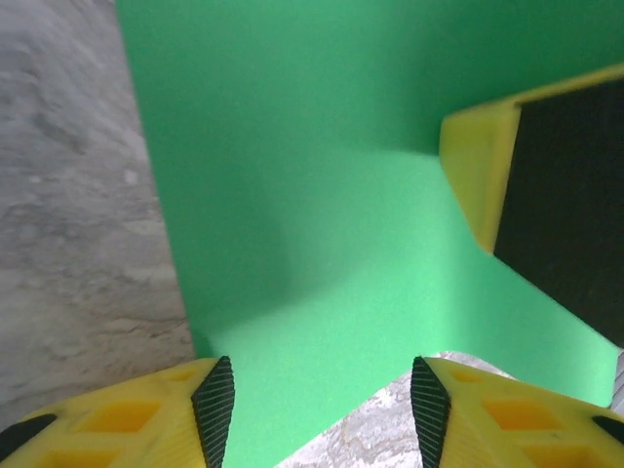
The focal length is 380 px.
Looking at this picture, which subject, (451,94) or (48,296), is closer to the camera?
(48,296)

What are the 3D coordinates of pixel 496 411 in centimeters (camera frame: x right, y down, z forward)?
(3.2, 3.2, 6.8)

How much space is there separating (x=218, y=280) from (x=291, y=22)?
60 millimetres

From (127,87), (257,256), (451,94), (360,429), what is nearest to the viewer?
(127,87)

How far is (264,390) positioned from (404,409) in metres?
0.077

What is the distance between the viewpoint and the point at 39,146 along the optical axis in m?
0.063

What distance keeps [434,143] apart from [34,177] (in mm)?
105

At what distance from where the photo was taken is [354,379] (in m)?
0.131

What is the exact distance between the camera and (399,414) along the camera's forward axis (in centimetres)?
15.7

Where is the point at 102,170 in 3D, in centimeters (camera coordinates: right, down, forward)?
(-3.9, -1.2, 6.9)

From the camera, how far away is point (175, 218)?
0.262 feet

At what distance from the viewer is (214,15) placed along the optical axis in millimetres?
74

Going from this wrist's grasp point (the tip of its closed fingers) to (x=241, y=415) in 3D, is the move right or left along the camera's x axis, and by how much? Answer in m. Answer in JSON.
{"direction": "left", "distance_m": 0.022}

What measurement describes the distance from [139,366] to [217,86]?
2.45 inches

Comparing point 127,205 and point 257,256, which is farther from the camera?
point 257,256

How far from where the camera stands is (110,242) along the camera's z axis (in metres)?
0.073

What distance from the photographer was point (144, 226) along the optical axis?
0.077 meters

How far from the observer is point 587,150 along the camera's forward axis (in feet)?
0.227

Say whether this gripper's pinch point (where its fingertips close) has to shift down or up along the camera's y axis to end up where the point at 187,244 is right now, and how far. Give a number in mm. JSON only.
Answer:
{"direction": "up", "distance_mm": 33}

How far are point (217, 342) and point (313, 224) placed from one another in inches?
1.52

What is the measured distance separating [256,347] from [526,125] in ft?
0.269

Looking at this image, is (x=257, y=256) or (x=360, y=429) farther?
(x=360, y=429)

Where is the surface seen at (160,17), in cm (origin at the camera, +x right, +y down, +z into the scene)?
(-2.8, -4.0, 6.9)

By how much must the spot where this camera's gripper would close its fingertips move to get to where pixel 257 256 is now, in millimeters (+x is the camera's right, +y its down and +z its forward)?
(-16, -29, 2)

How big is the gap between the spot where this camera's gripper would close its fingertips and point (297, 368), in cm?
2.2

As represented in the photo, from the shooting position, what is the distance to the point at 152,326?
83 mm

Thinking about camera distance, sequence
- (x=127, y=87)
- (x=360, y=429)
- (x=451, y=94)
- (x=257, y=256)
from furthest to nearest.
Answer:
(x=360, y=429) → (x=451, y=94) → (x=257, y=256) → (x=127, y=87)
